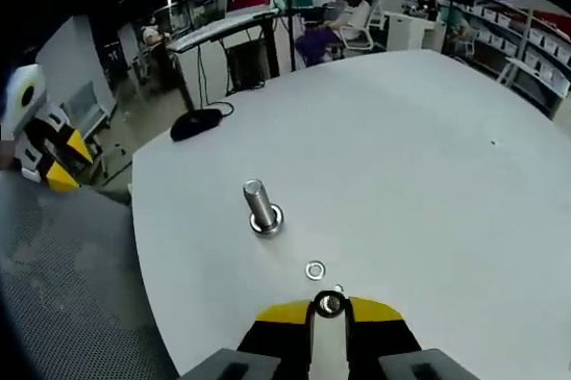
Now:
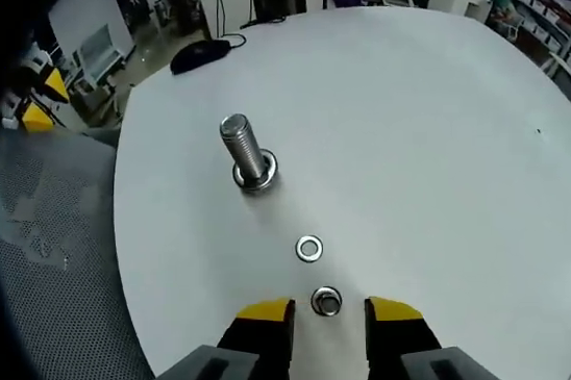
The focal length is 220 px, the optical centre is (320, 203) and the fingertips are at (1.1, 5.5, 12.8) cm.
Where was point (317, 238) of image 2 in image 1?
[321, 262]
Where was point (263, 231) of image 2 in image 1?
[276, 265]
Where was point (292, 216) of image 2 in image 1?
[298, 249]
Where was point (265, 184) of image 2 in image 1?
[275, 229]
